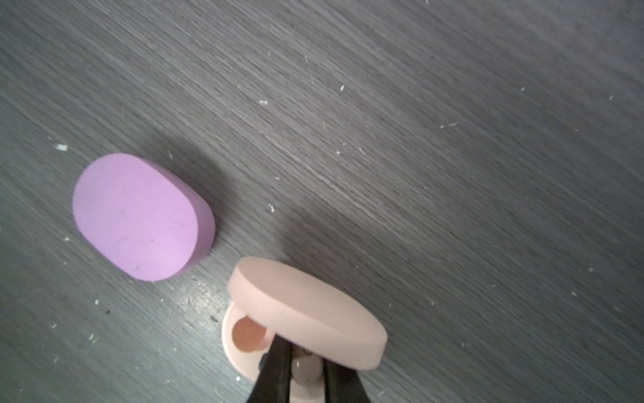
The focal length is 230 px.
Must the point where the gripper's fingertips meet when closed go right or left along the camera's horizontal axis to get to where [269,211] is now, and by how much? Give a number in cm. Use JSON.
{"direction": "left", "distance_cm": 1.9}

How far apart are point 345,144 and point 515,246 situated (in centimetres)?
10.0

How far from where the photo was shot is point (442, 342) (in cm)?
11.4

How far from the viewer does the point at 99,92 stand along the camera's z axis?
0.409 feet

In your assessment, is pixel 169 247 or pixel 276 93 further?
pixel 276 93

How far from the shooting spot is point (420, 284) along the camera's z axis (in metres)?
0.116

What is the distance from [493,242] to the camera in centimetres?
11.5

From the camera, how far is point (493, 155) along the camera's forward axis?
117 mm

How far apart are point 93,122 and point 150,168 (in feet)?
0.209

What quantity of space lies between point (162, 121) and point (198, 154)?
0.026 metres

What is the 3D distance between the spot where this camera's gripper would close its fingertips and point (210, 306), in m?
0.055

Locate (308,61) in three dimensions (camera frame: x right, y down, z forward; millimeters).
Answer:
(0, -72, 122)

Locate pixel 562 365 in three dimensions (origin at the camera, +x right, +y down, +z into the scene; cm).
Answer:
(12.7, 7.6, 11.2)

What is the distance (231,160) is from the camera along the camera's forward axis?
0.396 ft

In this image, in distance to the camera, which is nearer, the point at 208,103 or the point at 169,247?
the point at 169,247

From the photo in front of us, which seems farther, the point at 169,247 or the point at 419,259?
the point at 419,259

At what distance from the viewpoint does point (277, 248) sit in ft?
0.388

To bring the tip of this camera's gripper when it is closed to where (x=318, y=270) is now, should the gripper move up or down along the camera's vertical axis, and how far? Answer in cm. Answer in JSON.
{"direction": "up", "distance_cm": 1.8}

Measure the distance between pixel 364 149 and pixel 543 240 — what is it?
0.101 metres

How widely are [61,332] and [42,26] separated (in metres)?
0.161

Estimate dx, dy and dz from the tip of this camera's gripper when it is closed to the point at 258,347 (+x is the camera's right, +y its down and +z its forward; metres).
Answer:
(-0.021, 0.009, 0.006)

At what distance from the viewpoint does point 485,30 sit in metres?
0.120

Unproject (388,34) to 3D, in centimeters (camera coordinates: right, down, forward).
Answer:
(4.4, -8.6, 12.1)

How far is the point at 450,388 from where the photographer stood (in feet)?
0.371

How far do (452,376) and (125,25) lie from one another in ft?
0.813
